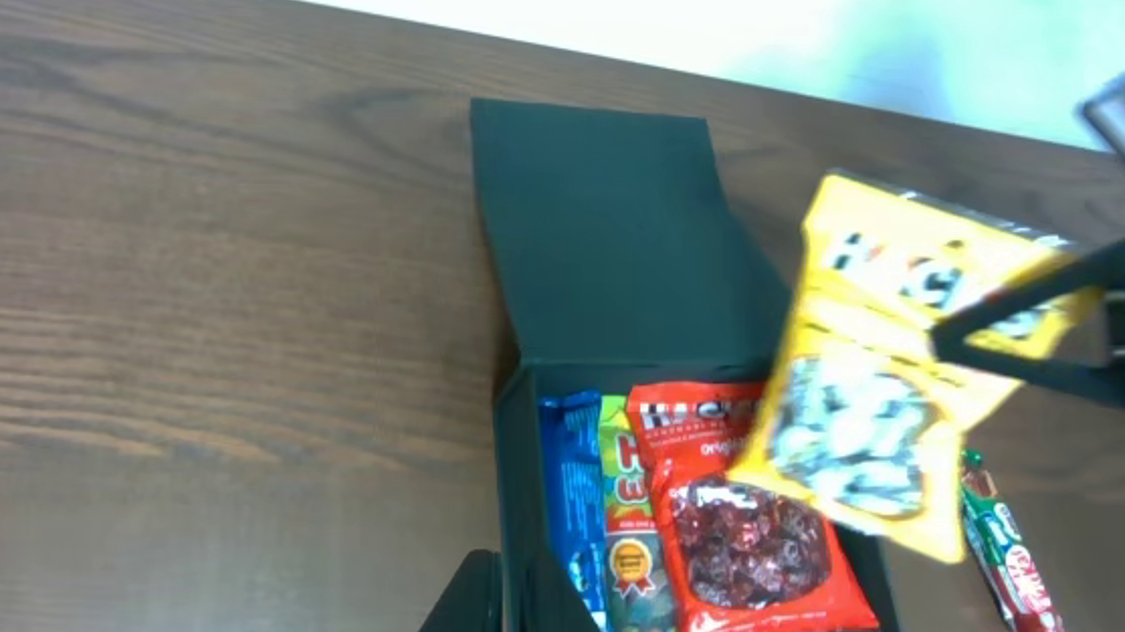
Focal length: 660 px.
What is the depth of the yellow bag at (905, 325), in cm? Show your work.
True span ≈ 14.6 cm
Edges: (837, 519), (946, 210)
Span in pixels = √((946 - 837)² + (519 - 210)²) = 328 px
Distance = focal length × true span / span in pixels = 660 × 14.6 / 328 = 29.4 cm
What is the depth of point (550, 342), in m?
0.363
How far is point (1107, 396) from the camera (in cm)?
24.4
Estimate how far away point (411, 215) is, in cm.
45.5
